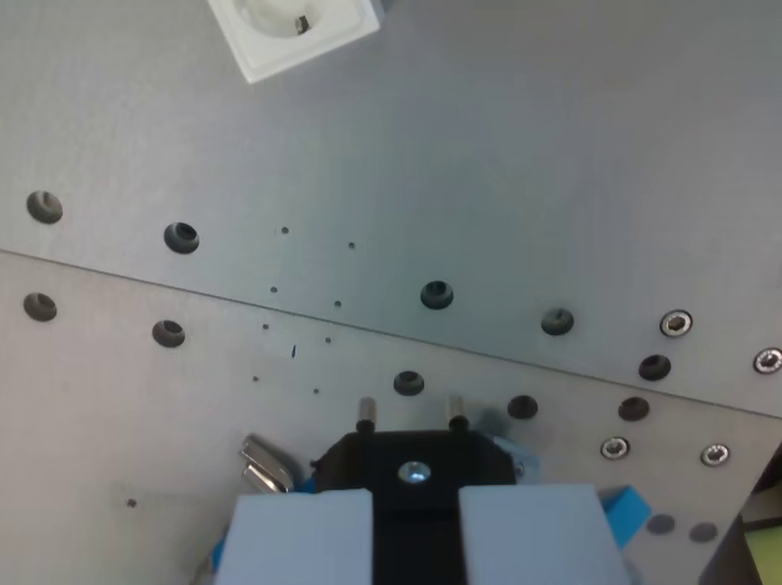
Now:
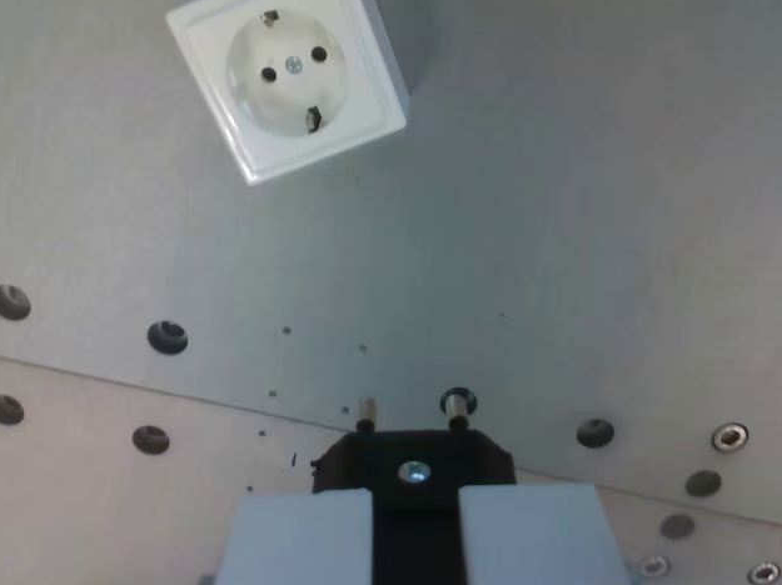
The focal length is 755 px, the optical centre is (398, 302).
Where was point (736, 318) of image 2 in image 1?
[676, 211]
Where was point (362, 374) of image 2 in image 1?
[351, 270]
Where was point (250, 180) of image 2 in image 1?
[248, 80]
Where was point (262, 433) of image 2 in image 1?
[265, 326]
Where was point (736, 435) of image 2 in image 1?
[682, 321]
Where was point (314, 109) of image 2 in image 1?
[303, 18]
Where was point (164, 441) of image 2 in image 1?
[180, 335]
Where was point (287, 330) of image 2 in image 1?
[285, 230]
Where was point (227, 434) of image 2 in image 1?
[234, 328]
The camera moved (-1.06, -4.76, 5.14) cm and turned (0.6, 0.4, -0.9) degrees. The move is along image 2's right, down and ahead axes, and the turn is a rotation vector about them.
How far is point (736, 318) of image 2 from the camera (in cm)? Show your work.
Match in image 1: (676, 211)
Lens distortion: small
Corrected for the turn = (676, 211) rotated by (-0.6, -0.4, 0.9) degrees = (671, 224)
Shift in y = 224 - 318 = -94 px
Pixels from centre = 224 - 302 = -78 px
Depth = (focal length × move down - pixels from centre × move ahead) / shift = (755 × (-4.76) - (-78) × 5.14) / (-94) = (-3593.8 - (-400.92)) / (-94) = -3192.88 / (-94) = 34.0 cm
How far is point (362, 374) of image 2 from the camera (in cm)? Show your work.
Match in image 1: (351, 270)
Lens distortion: small
Corrected for the turn = (351, 270) rotated by (-0.6, -0.4, 0.9) degrees = (346, 277)
Shift in y = 277 - 374 = -97 px
Pixels from centre = 277 - 302 = -25 px
Depth = (focal length × move down - pixels from centre × move ahead) / shift = (755 × (-4.76) - (-25) × 5.14) / (-97) = (-3593.8 - (-128.5)) / (-97) = -3465.3 / (-97) = 35.7 cm
